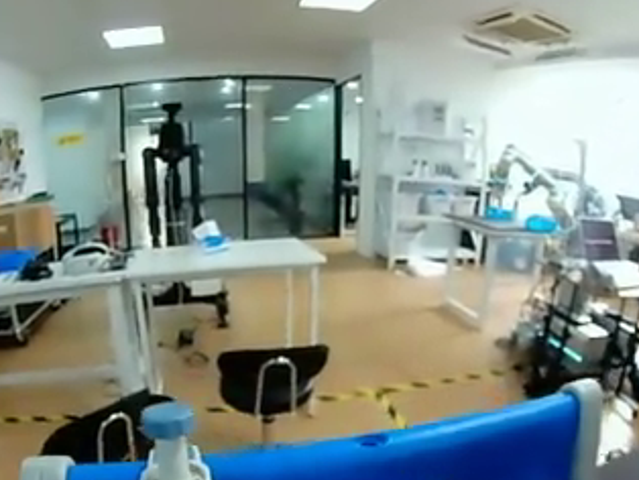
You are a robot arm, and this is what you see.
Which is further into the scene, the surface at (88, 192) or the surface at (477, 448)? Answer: surface at (88, 192)
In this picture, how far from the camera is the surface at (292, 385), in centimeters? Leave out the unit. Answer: 118
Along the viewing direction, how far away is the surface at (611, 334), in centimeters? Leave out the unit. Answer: 214
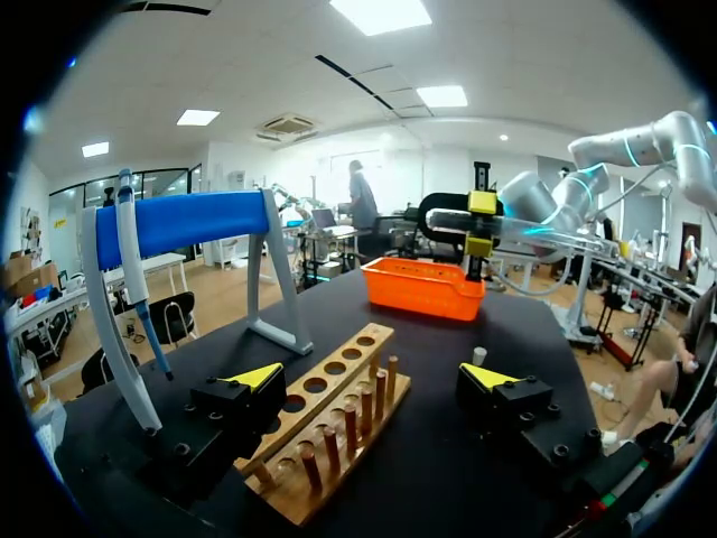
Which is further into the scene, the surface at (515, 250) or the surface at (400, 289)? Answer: surface at (515, 250)
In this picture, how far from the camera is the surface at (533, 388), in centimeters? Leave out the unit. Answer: 7
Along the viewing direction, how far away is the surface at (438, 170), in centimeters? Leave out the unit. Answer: 477
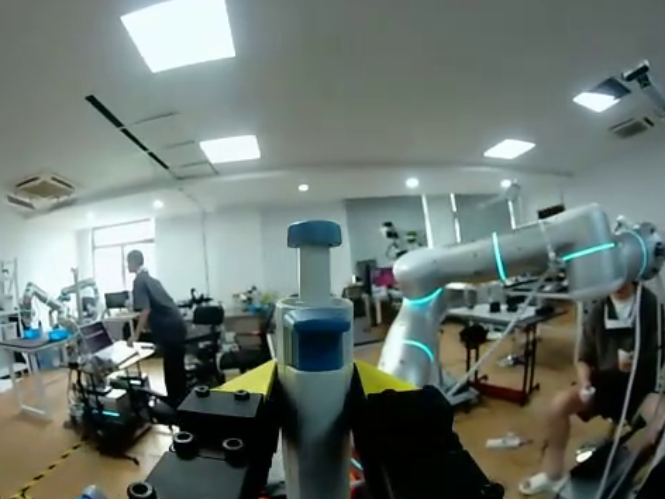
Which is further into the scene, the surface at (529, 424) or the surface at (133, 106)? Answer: surface at (133, 106)
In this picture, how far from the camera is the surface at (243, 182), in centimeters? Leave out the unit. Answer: 390
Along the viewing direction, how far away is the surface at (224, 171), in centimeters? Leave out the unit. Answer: 363
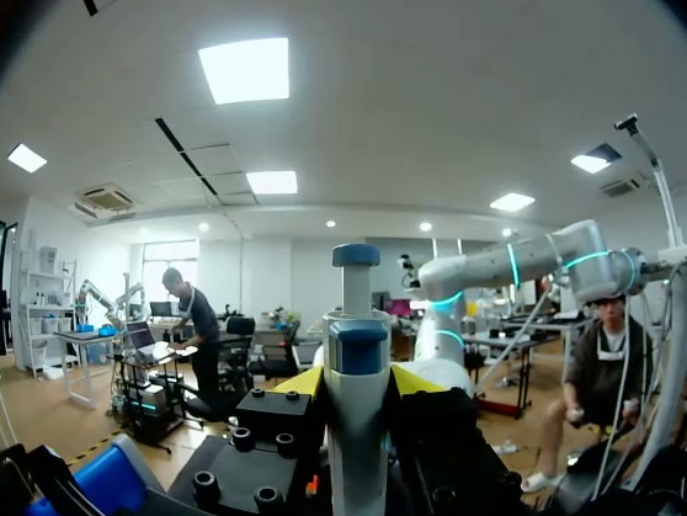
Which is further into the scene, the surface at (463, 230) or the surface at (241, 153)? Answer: surface at (463, 230)
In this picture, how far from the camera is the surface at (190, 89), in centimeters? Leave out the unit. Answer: 137
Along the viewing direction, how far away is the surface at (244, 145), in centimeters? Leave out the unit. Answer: 228
